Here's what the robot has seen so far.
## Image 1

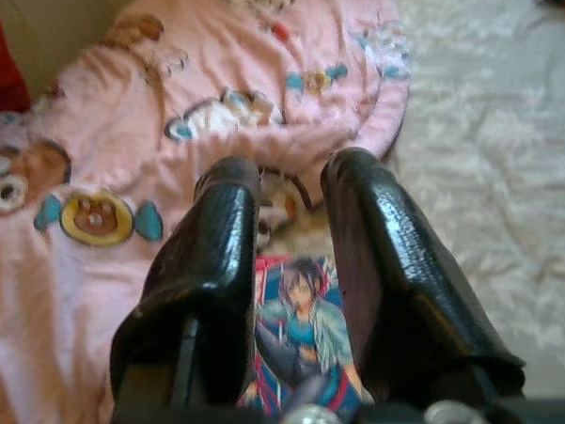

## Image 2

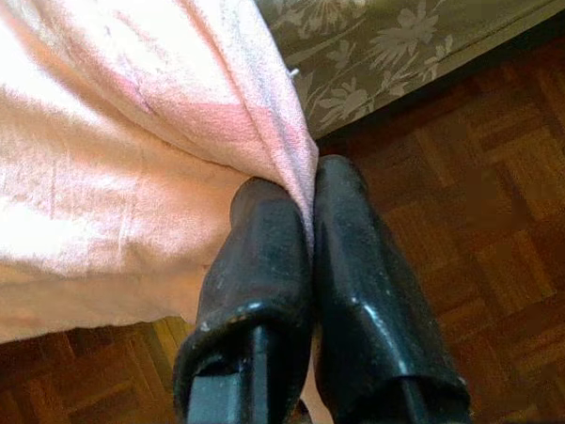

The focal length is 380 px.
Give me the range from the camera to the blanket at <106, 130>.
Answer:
10.5 cm
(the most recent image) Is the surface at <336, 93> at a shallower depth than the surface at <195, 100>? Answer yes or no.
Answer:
no
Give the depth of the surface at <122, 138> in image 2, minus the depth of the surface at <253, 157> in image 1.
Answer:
-34.2 cm
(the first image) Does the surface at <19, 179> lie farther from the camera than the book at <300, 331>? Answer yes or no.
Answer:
yes
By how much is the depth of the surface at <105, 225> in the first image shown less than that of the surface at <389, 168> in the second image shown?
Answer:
30.8 cm
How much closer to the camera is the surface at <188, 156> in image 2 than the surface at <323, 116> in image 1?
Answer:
45.4 cm
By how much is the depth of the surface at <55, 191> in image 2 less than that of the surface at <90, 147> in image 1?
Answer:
43.5 cm
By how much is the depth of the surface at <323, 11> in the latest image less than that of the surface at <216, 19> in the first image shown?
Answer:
50.0 cm
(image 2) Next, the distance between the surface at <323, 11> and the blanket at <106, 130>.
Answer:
27.7 cm
